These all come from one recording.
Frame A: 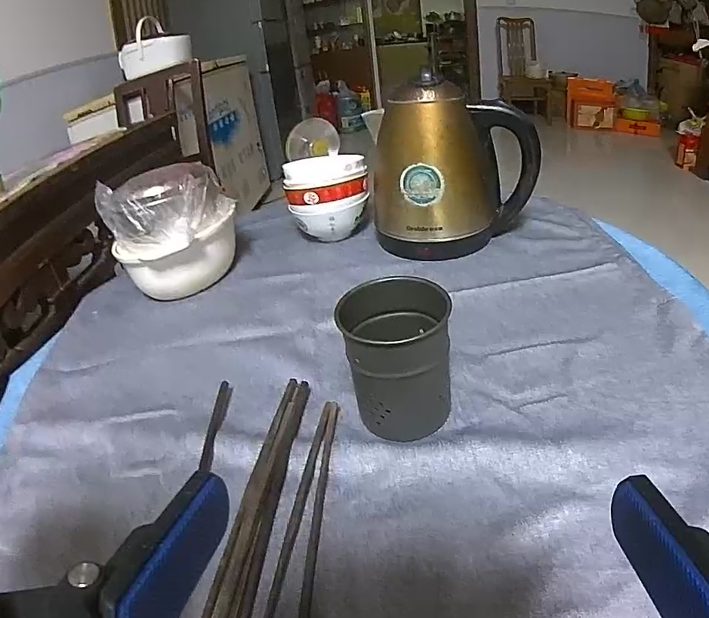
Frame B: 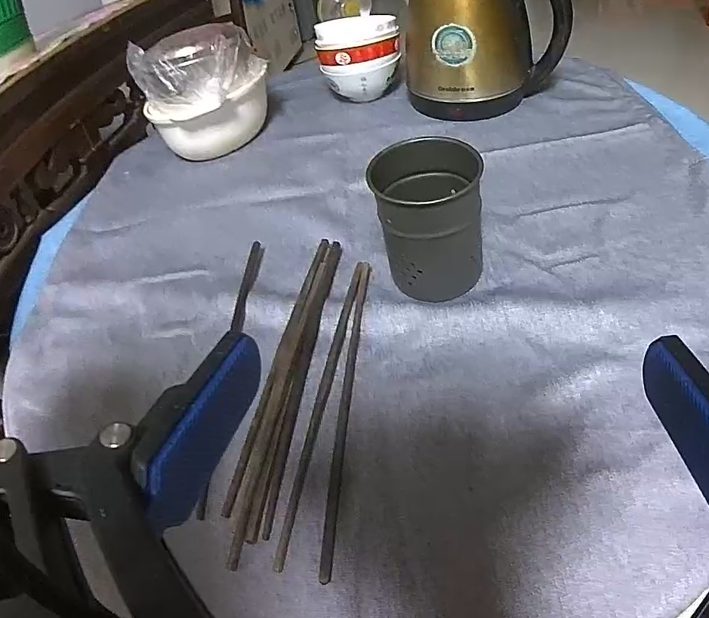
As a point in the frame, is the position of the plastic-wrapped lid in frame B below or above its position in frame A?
above
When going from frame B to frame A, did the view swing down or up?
up
